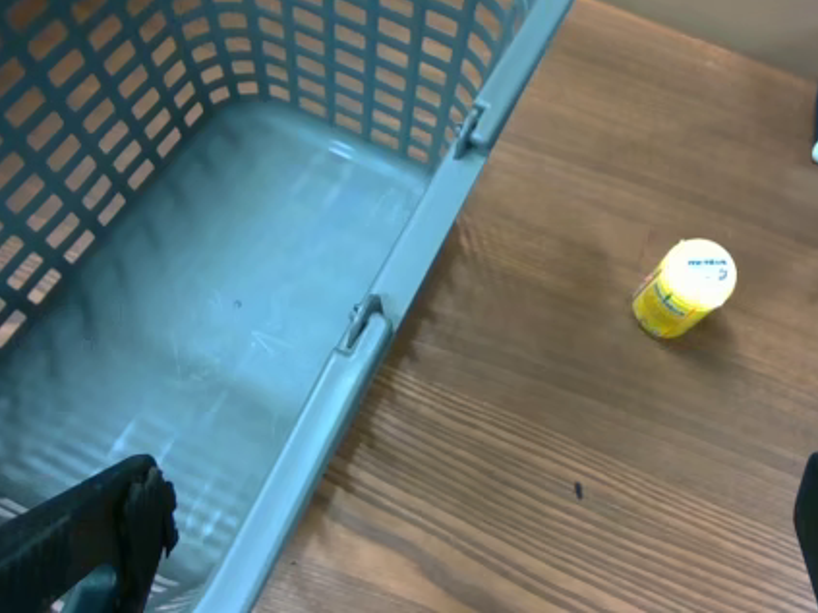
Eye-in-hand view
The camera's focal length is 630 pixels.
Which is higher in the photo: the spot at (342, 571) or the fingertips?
In the photo, the fingertips appear higher than the spot at (342, 571).
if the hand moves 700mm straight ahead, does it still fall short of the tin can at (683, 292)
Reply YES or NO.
NO
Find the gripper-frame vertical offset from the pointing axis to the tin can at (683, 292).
Shift 159mm down.
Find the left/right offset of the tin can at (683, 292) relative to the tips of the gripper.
153mm to the right or so.
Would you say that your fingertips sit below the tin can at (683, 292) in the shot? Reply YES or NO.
YES.
